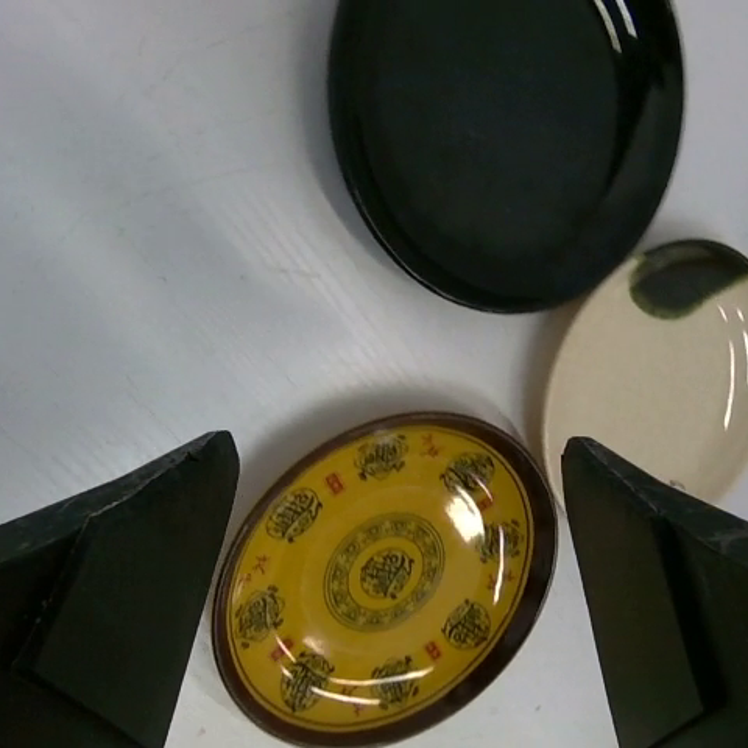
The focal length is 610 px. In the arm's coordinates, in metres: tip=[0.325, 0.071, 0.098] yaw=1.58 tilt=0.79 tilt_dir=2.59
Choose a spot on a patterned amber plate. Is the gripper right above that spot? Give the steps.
Patterned amber plate: at (387, 575)
Where the gripper would land: (293, 376)
Offset right in the image ≈ 0.036 m
Offset up in the image ≈ -0.089 m
Image right, in the arm's axes = (cos(yaw), sin(yaw)) = (cos(1.58), sin(1.58)) = (-0.009, 1.000)
Image up, in the arm's axes = (-sin(yaw), cos(yaw)) = (-1.000, -0.009)
Move = offset right · image right + offset up · image up = 0.036 · (-0.009, 1.000) + (-0.089) · (-1.000, -0.009) = (0.089, 0.037) m
Target = tip + move = (0.325, 0.071) + (0.089, 0.037) = (0.414, 0.108) m
Length of the move = √(0.089² + 0.037²) = 0.096 m
Lined up (within 0.02 m)? 0.096 ≥ 0.02, so no
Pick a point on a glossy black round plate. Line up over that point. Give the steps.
Glossy black round plate: at (508, 128)
Where the gripper would land: (293, 376)
Offset right in the image ≈ 0.080 m
Offset up in the image ≈ 0.089 m
Image right, in the arm's axes = (cos(yaw), sin(yaw)) = (cos(1.58), sin(1.58)) = (-0.009, 1.000)
Image up, in the arm's axes = (-sin(yaw), cos(yaw)) = (-1.000, -0.009)
Move = offset right · image right + offset up · image up = 0.080 · (-0.009, 1.000) + 0.089 · (-1.000, -0.009) = (-0.090, 0.079) m
Target = tip + move = (0.325, 0.071) + (-0.090, 0.079) = (0.235, 0.150) m
Length of the move = √((-0.090)² + 0.079²) = 0.120 m
Already lined up (within 0.02 m)? 0.120 ≥ 0.02, so no
